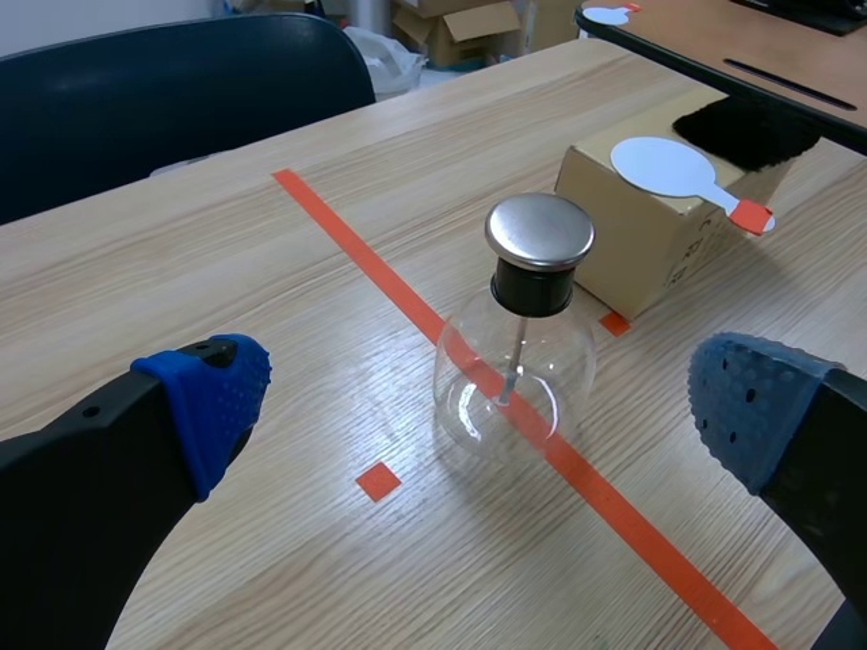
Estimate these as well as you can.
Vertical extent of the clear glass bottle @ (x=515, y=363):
0.152 meters.
